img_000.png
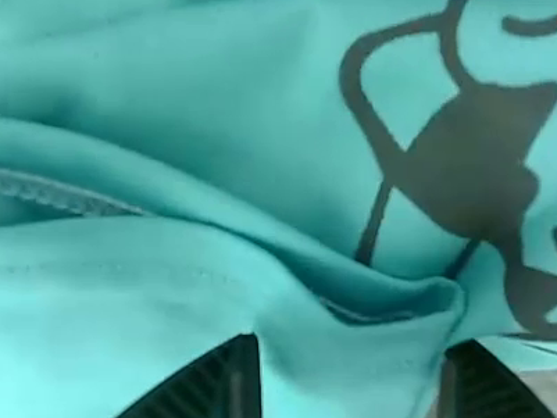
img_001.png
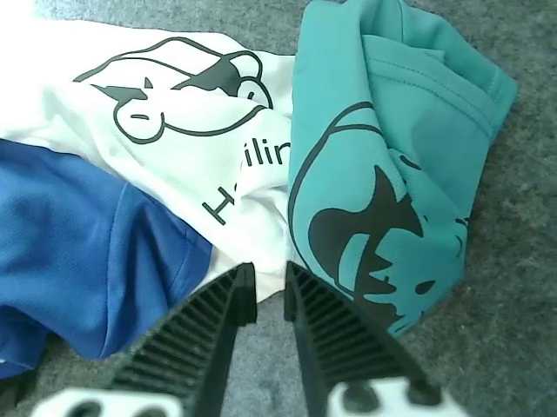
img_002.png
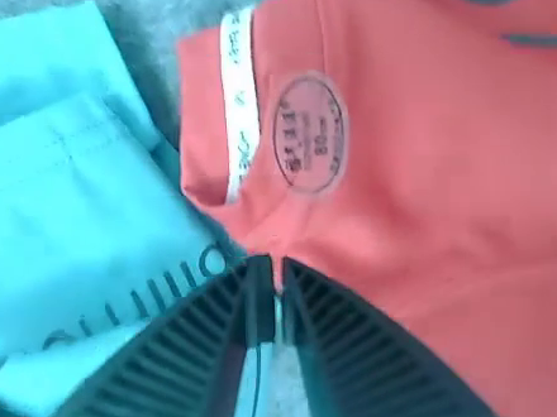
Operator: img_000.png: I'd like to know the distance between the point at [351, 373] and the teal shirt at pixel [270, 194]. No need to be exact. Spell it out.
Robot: four centimetres
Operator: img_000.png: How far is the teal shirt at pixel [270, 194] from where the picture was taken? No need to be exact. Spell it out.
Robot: twelve centimetres
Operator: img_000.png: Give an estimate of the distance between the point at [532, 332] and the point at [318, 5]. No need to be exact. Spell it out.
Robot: eight centimetres
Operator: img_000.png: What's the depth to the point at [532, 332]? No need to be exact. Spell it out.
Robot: thirteen centimetres
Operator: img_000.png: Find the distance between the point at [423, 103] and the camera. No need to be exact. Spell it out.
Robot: eleven centimetres
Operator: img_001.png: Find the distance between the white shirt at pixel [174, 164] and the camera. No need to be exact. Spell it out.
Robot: twenty-two centimetres
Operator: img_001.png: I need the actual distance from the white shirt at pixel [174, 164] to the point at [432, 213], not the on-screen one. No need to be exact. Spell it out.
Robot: fourteen centimetres
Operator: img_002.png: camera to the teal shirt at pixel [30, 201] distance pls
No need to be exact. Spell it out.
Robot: seventeen centimetres
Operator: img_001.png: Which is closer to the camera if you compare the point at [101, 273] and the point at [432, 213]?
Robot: the point at [432, 213]
